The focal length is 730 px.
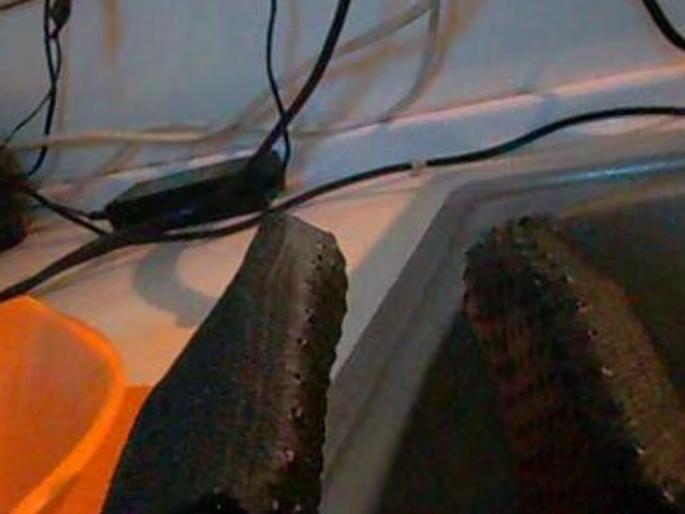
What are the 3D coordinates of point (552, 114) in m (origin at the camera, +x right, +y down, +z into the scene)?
(0.143, -0.097, 0.476)

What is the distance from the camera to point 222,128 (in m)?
0.562

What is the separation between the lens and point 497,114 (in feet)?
1.611

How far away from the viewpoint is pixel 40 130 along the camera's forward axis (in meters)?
0.651

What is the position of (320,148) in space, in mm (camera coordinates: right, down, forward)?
(-17, -84, 547)

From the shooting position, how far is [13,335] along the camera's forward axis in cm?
26.2

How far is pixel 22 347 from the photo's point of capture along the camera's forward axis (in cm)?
25.8

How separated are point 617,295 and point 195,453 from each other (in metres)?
0.048

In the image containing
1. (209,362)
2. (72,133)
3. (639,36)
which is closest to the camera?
(209,362)

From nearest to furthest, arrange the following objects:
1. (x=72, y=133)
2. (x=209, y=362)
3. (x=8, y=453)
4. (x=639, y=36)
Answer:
(x=209, y=362) → (x=8, y=453) → (x=639, y=36) → (x=72, y=133)

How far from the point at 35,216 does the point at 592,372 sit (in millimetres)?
674

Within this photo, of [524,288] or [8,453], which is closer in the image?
[524,288]

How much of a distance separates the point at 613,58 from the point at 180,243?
0.326 meters

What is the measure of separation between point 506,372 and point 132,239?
0.471 m

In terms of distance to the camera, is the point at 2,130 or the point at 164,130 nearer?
the point at 164,130

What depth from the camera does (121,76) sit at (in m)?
0.591

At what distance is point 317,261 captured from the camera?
3.51 inches

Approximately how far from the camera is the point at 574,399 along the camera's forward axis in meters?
0.071

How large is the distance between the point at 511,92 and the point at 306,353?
45.0cm

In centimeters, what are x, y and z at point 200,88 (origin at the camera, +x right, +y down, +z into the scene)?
(-11.4, -13.5, 56.6)

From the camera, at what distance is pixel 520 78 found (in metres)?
0.482

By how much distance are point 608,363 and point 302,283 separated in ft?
0.112

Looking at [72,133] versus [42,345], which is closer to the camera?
[42,345]
